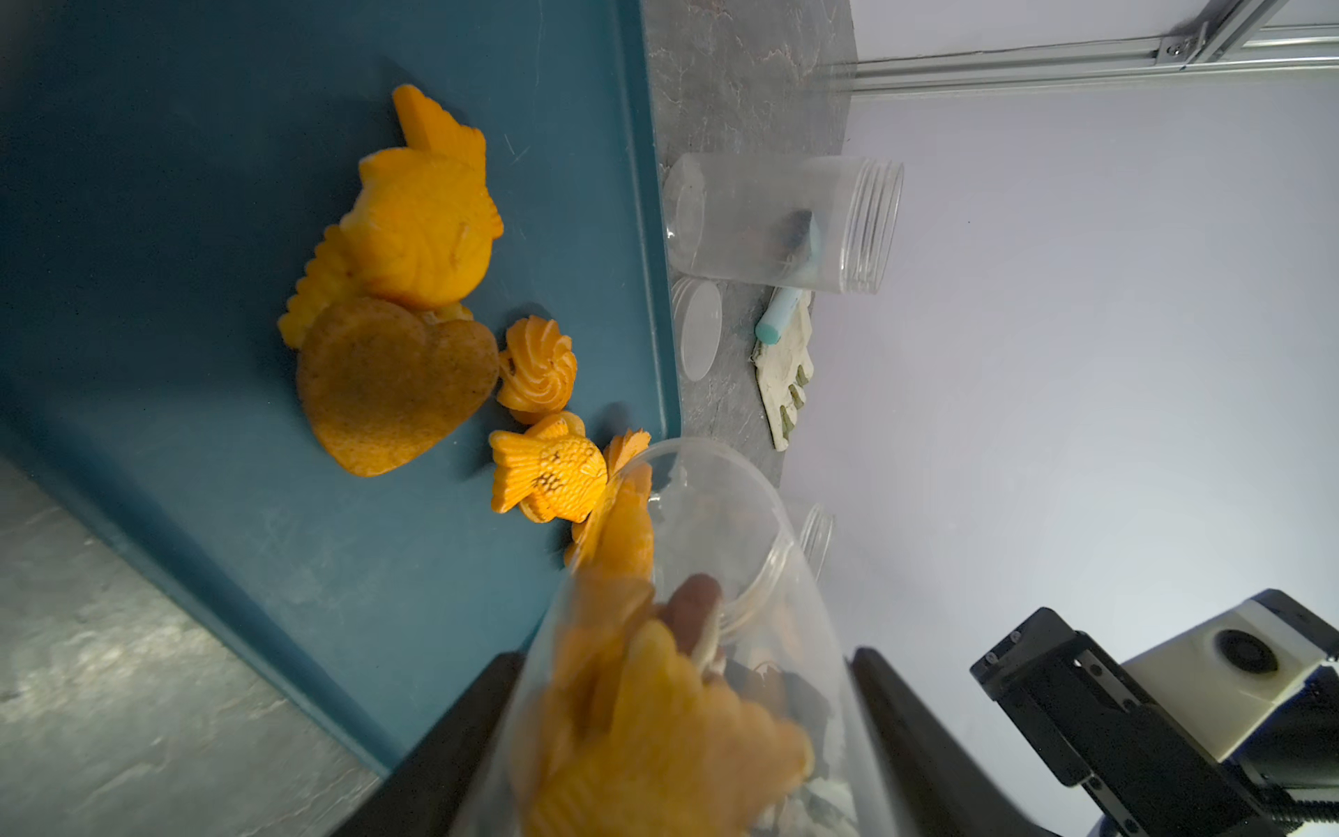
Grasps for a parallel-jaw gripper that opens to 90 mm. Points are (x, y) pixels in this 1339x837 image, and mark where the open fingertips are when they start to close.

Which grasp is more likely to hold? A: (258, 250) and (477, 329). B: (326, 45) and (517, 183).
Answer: A

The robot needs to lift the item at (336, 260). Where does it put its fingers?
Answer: [[254, 236], [483, 318]]

